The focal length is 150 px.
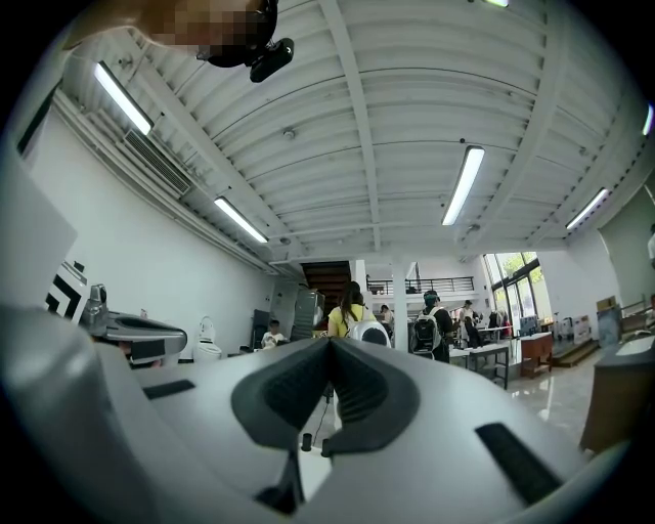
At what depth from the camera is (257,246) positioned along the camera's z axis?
361.7 centimetres

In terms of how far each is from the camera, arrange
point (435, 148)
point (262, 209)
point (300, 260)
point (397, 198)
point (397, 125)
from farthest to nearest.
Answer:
point (300, 260)
point (262, 209)
point (397, 198)
point (435, 148)
point (397, 125)

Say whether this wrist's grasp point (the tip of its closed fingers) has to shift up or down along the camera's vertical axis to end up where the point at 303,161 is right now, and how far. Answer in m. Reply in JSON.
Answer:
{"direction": "up", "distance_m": 1.255}

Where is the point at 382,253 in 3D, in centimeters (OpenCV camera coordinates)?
(105.6, -18.5, 312.4)

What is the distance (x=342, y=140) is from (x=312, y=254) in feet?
8.18

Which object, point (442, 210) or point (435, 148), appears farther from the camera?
point (442, 210)

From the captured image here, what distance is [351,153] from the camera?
4.930ft

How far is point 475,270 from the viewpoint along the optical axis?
4837 mm

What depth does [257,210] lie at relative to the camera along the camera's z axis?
88.42 inches

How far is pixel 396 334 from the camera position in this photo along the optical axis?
243.0 centimetres

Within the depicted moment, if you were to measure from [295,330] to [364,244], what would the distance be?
245.8cm

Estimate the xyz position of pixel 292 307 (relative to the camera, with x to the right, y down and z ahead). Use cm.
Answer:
(-125.2, 144.7, 473.6)

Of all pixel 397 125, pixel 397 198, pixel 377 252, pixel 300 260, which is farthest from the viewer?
pixel 300 260

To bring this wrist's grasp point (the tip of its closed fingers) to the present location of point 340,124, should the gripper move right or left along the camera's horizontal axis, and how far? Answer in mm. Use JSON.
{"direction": "right", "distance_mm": 93}

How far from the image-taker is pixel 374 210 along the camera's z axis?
82.06 inches

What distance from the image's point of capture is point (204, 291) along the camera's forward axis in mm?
2628

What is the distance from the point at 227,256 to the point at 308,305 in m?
2.24

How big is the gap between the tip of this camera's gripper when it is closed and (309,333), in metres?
3.43

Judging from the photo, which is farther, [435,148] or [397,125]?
[435,148]

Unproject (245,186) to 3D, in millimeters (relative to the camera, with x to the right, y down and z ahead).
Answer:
(-1220, -1067, 1891)

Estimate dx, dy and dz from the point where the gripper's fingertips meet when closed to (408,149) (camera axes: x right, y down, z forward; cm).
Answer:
(84.7, -127.5, 125.3)

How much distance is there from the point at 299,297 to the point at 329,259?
114.0cm

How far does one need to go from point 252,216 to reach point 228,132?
155.1cm

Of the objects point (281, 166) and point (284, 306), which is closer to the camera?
point (281, 166)

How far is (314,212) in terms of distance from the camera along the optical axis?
97.86 inches

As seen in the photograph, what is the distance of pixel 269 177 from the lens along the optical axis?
6.074 ft

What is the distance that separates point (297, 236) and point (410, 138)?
2.62 m
